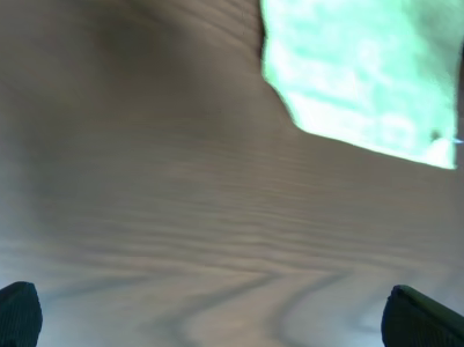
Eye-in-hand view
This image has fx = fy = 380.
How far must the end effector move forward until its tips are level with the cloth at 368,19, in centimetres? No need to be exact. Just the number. 36
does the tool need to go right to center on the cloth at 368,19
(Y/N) Y
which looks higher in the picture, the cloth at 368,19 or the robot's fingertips the cloth at 368,19
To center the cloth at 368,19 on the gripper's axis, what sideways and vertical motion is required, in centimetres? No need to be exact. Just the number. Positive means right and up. [17, 4]
